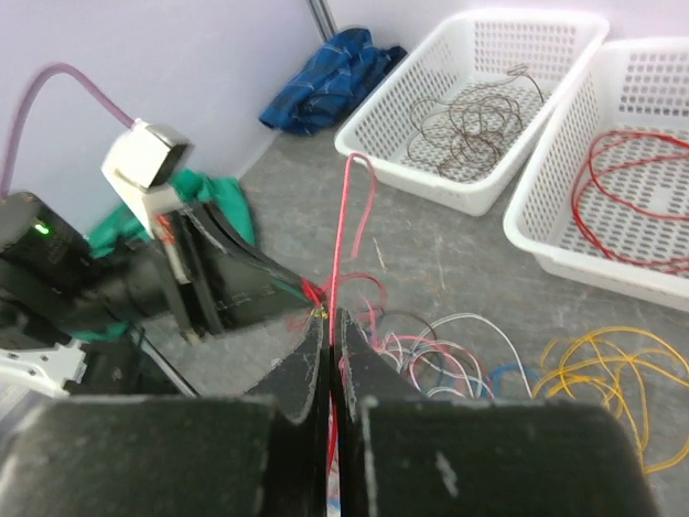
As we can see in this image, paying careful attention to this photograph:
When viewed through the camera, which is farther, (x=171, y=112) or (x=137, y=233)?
(x=171, y=112)

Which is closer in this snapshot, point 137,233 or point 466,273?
point 466,273

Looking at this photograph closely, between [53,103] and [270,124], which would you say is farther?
[270,124]

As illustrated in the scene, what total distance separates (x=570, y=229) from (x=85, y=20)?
2.482 feet

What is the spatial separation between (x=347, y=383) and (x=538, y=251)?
403mm

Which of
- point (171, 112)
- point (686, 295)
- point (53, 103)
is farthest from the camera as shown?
point (171, 112)

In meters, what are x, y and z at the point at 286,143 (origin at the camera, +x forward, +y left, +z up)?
(0.867, 0.118, 0.231)

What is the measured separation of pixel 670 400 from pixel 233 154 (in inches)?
32.31

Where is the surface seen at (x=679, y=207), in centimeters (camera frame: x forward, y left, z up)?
(50.9, -39.7, 6.0)

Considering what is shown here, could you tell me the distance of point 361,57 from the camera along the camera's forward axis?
2.691ft

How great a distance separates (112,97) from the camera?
704mm

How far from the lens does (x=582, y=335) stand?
0.47m

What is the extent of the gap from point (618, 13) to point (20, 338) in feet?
2.56

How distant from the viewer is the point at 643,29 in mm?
575

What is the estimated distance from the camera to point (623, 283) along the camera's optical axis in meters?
0.45

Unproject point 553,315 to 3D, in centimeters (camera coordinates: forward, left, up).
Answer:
(49.7, -24.2, -6.6)

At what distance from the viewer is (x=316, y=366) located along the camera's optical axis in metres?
0.09

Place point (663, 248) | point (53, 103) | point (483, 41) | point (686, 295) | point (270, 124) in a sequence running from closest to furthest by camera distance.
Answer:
point (686, 295)
point (663, 248)
point (53, 103)
point (483, 41)
point (270, 124)

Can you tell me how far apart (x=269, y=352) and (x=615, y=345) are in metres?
0.42

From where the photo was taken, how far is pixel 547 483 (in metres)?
0.03

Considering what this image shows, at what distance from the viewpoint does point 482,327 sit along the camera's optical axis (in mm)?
519

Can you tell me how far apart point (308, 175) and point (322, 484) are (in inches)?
29.69

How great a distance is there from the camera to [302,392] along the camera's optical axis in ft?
0.26
